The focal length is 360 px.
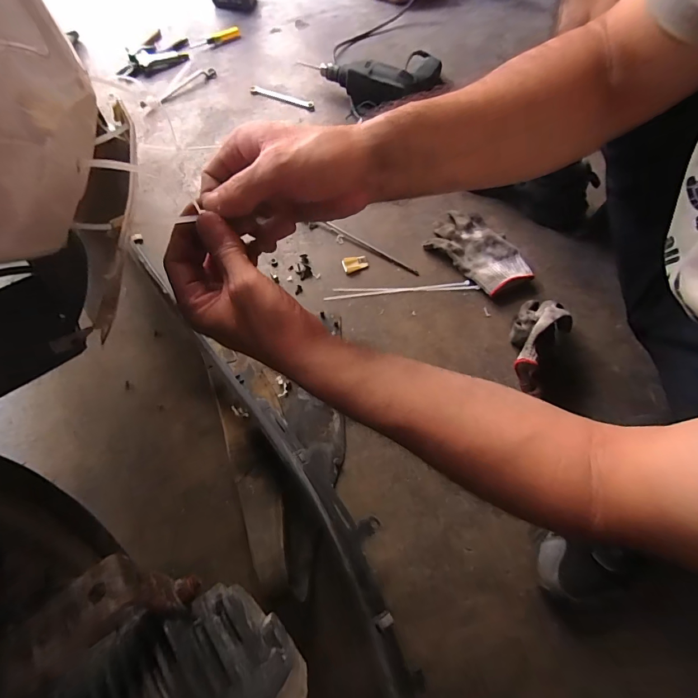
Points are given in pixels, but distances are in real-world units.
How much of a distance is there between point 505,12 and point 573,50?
1.046 meters

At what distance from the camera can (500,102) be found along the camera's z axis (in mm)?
270

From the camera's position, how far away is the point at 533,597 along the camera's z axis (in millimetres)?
456

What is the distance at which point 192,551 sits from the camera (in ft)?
1.454

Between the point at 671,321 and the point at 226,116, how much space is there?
890mm

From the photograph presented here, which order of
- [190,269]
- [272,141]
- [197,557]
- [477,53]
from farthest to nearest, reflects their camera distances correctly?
[477,53]
[197,557]
[190,269]
[272,141]

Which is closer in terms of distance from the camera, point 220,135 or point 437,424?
point 437,424

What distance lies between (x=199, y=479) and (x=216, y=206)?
0.391 metres

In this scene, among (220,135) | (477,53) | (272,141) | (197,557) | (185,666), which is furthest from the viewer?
(477,53)

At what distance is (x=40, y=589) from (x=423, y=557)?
382 mm

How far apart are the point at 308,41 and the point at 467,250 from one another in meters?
0.734

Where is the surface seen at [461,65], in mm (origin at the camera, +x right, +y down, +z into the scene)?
(276, -698, 897)

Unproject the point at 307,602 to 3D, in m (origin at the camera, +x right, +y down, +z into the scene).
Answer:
(-0.046, 0.281, 0.404)

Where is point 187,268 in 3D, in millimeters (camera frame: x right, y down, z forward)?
(-114, -57, 257)

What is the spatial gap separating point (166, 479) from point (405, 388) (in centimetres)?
40.3

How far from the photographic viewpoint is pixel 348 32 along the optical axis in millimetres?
950

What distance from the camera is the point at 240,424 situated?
50.5 cm

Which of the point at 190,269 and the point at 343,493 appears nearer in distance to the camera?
the point at 190,269

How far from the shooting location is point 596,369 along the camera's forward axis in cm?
56.7

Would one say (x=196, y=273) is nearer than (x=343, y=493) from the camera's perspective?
Yes

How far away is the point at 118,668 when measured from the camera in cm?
13.5

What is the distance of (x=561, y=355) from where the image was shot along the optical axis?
56.2 centimetres

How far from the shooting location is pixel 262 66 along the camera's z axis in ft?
2.899
